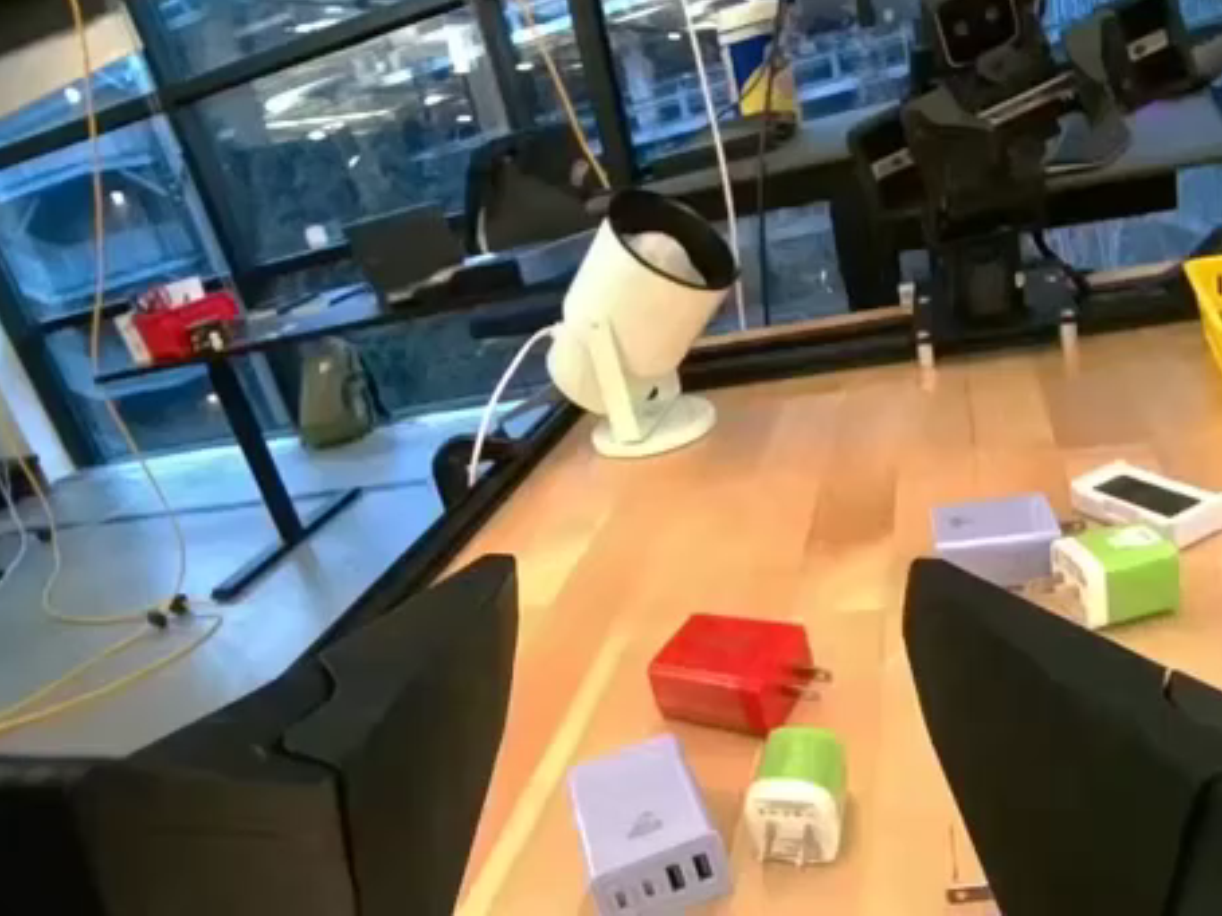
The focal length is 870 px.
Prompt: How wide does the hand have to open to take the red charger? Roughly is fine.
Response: around 6 cm

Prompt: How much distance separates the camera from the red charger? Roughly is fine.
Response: around 36 cm

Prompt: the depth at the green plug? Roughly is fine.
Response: around 29 cm

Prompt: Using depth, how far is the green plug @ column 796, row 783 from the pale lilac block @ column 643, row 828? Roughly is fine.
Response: around 5 cm

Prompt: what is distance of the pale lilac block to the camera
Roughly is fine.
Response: around 29 cm

